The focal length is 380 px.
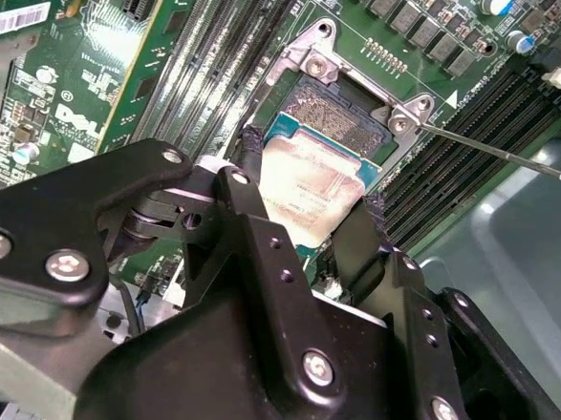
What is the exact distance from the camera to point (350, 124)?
0.175 meters

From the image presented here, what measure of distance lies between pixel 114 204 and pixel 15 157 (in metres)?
0.140

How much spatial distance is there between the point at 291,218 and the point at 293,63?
6.6cm

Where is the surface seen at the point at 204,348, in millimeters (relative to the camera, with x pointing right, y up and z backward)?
(-13, -23, -62)

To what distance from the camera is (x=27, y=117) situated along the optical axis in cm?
17.8

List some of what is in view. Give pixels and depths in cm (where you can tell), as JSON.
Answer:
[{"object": "thin locking lever", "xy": [507, 158]}, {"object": "cpu", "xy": [307, 198], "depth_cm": 14.9}]

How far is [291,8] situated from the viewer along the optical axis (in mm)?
147

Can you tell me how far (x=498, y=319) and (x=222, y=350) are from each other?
0.146 meters

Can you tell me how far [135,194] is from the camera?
0.289ft

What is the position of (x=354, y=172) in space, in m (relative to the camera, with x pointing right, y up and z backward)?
(0.028, 0.014, -0.144)

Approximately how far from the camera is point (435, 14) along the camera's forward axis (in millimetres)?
150

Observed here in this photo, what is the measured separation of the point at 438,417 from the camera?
6.5 centimetres

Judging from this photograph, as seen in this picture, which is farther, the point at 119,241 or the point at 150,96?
the point at 150,96

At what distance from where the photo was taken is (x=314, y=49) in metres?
0.154

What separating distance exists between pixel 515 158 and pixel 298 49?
92mm

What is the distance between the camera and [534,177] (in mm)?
185

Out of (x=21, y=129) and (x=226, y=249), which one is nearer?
(x=226, y=249)
